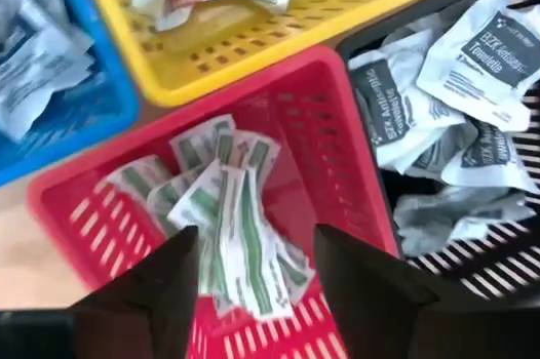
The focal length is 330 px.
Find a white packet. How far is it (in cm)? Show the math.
Location: (486, 165)
Edges: (491, 186), (497, 129)
Span in the image = √((497 - 491)² + (186 - 129)²) = 57 px
Real span ≈ 2.5 cm
Depth = focal length · real span / span in the image = 330 · 2.5 / 57 = 14.5 cm
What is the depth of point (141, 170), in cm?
15.8
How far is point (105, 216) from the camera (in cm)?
14.3
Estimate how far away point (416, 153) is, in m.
0.147
